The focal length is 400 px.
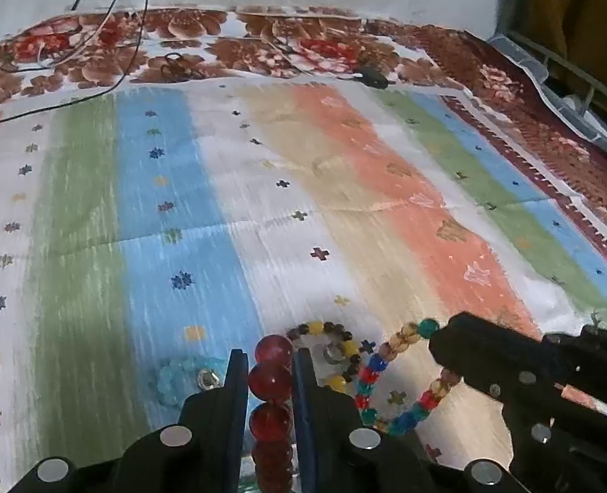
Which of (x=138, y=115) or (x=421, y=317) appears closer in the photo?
(x=421, y=317)

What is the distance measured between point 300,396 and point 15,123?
0.679 metres

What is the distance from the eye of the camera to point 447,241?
0.478 metres

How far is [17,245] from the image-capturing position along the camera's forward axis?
1.136ft

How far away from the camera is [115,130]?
0.534 meters

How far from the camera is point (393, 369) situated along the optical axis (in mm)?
332

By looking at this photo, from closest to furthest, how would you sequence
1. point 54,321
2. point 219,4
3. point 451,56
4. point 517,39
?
1. point 54,321
2. point 219,4
3. point 451,56
4. point 517,39

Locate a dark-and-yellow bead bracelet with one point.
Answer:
(337, 341)

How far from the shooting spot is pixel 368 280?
405 millimetres

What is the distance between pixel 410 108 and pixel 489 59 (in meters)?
0.535

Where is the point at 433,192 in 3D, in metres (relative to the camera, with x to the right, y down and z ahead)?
(0.188, -0.079, 0.554)

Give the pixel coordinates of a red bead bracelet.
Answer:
[272,416]

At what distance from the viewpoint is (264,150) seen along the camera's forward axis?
551mm

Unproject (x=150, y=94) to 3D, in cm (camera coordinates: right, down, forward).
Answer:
(-26.6, -27.5, 63.5)

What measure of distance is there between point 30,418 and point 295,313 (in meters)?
0.247

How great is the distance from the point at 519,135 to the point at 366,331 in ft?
2.557

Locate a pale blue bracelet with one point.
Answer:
[175, 377]

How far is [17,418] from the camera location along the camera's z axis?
8.83 inches

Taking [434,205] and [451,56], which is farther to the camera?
[451,56]

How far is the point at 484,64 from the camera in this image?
1.029m
